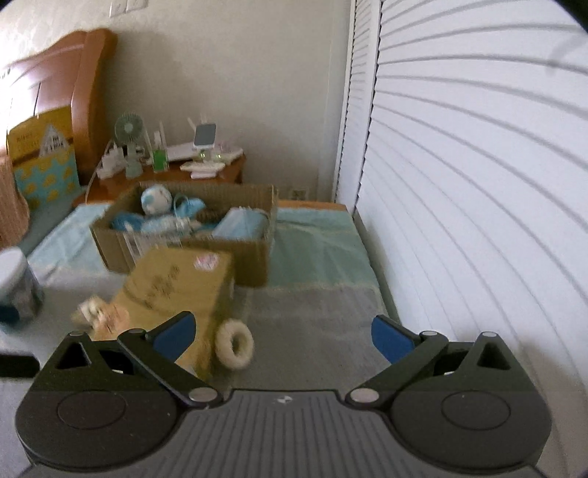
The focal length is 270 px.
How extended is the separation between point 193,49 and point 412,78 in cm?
85.1

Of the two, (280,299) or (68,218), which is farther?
(68,218)

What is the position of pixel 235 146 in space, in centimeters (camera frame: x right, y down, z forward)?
(-18.4, -39.2, 95.0)

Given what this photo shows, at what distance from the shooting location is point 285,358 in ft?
0.756

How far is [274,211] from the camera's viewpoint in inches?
13.79

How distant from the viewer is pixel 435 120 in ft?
0.692

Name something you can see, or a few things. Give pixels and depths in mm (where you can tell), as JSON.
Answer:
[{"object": "crumpled cream cloth", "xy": [103, 316], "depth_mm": 186}, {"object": "white fluffy ring", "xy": [234, 345]}, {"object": "open cardboard box", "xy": [254, 257], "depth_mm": 281}, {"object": "closed gold box", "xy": [176, 279], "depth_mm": 228}]

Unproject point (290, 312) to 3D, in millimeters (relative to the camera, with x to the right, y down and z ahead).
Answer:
(5, 62, 276)

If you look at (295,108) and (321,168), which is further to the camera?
(321,168)

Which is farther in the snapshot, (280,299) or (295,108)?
(295,108)

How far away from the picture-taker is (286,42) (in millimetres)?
729

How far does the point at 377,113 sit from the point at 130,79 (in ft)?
3.084

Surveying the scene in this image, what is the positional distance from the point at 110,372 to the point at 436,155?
0.275m

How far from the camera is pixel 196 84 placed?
2.657ft

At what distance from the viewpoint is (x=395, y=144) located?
0.317 m

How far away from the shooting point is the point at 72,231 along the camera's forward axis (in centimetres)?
39.8

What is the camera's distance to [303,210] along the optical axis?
46.3 cm

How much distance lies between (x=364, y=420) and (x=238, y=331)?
0.192 m
